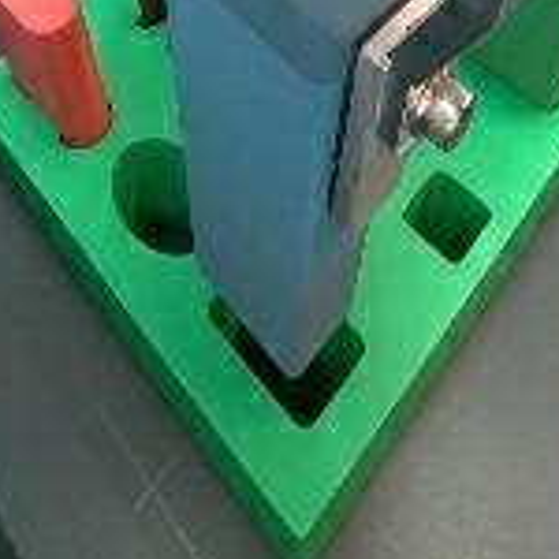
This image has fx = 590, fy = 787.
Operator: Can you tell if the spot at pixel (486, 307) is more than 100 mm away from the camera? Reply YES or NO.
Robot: YES.
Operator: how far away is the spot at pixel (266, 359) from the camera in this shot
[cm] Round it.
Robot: Around 27 cm.
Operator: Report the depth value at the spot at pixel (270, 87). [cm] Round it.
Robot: Around 12 cm.
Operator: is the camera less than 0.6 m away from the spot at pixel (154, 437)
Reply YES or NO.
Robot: YES.
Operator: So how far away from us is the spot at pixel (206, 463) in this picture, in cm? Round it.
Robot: Around 25 cm.
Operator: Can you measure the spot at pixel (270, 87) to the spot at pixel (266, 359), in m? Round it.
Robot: Around 0.16 m.
